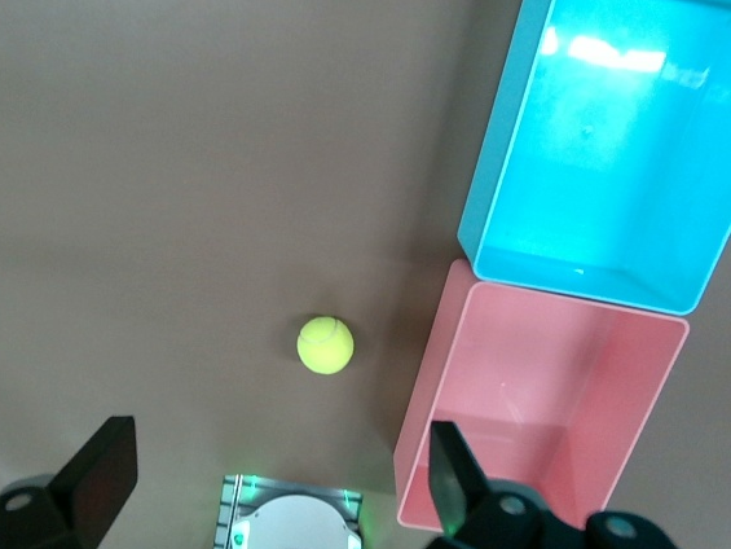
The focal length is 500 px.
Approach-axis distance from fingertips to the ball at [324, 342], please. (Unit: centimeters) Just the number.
39.6
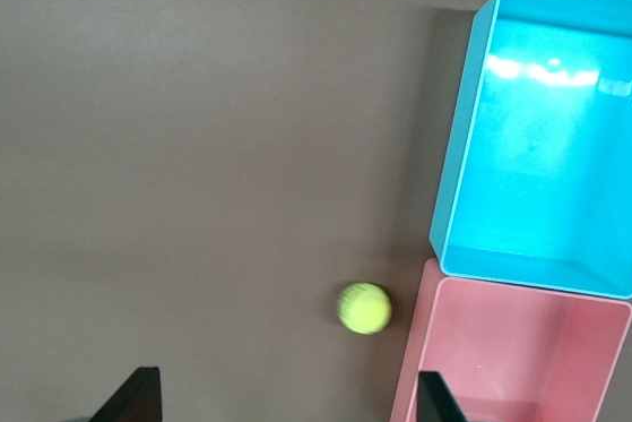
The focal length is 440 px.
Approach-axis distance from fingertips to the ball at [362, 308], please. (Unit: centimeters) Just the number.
41.3
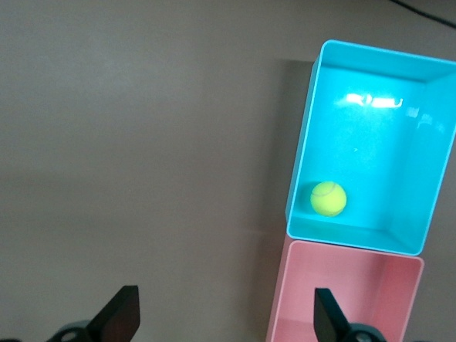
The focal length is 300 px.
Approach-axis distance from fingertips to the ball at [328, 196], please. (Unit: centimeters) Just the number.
37.8
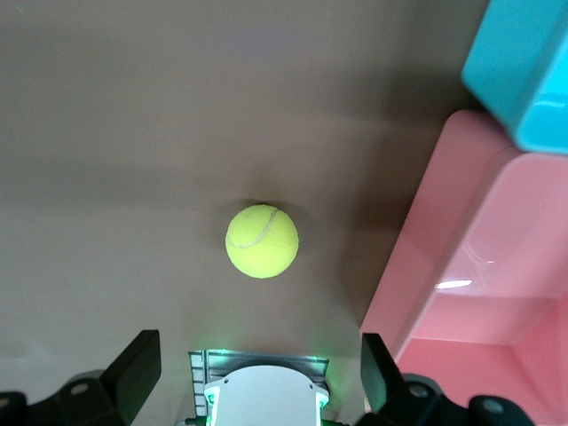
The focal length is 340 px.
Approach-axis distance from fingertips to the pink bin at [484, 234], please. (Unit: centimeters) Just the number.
18.7
